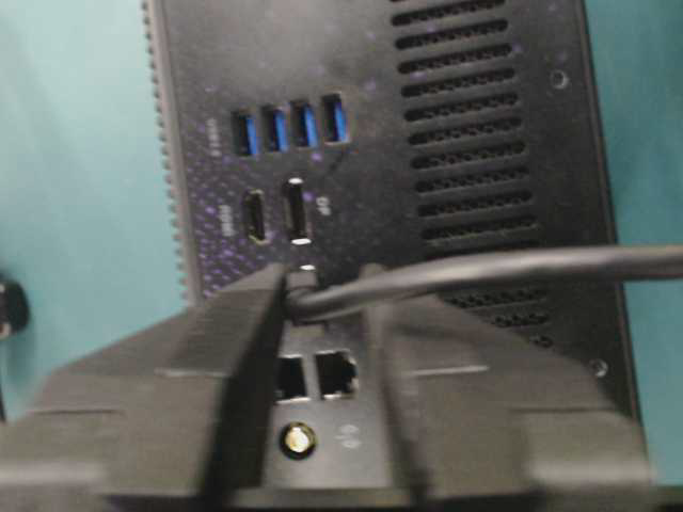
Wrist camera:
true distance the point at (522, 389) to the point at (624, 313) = 100 millimetres
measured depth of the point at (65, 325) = 408 millimetres
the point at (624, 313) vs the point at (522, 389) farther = The point at (624, 313)
